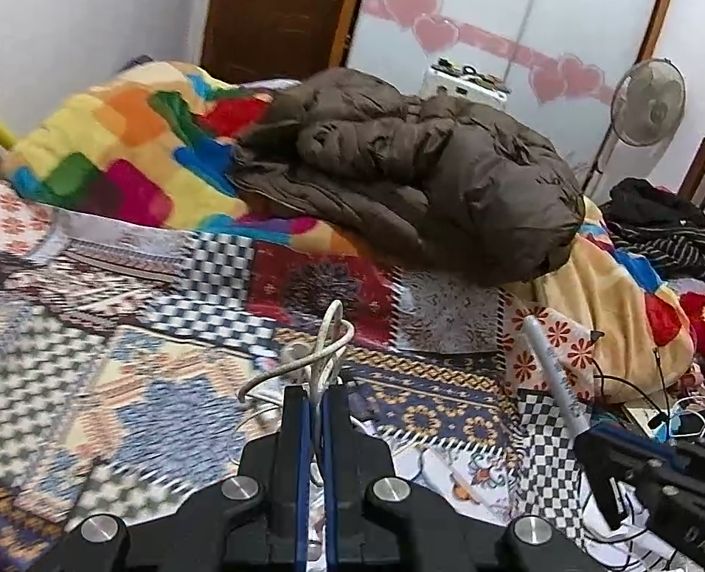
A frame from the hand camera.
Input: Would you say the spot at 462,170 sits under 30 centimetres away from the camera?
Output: no
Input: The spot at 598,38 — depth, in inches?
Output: 70.6 inches
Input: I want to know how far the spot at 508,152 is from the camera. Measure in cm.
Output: 74.8 centimetres
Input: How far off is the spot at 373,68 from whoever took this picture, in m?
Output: 1.983 metres
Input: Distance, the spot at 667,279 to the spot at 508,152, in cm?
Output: 79.2 centimetres
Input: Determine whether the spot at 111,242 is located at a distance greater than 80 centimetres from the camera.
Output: no
